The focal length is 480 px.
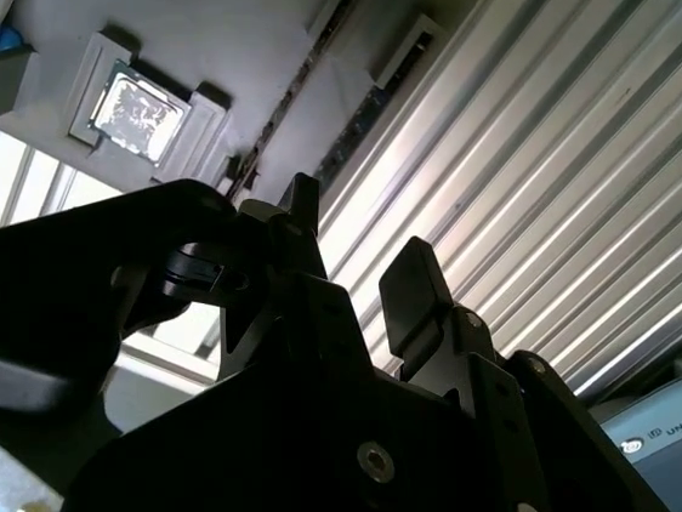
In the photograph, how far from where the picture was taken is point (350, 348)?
0.08 m

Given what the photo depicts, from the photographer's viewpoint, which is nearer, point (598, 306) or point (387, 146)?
point (387, 146)

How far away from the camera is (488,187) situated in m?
0.27

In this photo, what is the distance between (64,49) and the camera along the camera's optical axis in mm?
215

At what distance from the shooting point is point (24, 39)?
0.21m

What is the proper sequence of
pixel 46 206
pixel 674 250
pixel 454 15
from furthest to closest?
pixel 674 250 → pixel 46 206 → pixel 454 15

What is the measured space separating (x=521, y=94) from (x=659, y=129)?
0.08 m

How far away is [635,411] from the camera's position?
32.6cm

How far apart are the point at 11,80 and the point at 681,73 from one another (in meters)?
0.33

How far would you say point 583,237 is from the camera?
0.961ft

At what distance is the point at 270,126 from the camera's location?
0.24 metres

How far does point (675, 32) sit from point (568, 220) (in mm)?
108

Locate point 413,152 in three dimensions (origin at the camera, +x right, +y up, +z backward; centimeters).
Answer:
(3.9, 5.6, -25.9)

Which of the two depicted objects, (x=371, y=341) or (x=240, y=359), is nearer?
(x=240, y=359)

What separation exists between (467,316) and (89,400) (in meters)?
0.09

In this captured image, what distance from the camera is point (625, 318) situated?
329 mm

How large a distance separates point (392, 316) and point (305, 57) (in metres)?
0.14

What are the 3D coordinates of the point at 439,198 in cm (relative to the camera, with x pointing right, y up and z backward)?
(5.7, 3.3, -27.4)

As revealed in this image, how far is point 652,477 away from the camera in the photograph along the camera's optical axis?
0.37m

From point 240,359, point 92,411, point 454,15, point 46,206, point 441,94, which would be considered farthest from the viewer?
point 46,206

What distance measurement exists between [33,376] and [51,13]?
0.690 ft

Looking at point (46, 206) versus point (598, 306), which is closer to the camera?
point (46, 206)

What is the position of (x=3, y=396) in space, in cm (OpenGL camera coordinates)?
(-4.4, -1.8, -6.2)
